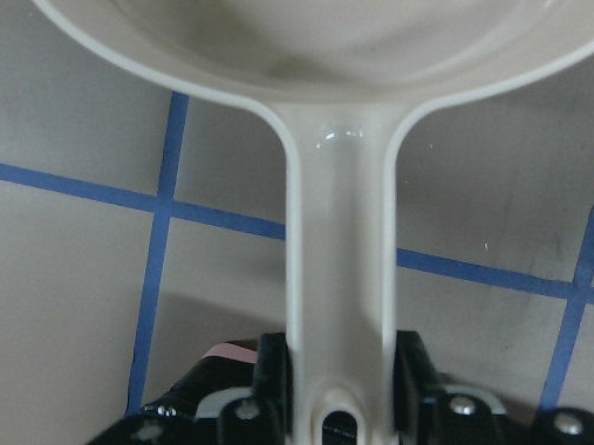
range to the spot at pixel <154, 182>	12 inches
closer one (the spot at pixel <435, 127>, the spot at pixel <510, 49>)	the spot at pixel <510, 49>
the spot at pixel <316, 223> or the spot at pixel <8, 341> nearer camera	the spot at pixel <316, 223>
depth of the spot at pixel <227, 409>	4 inches
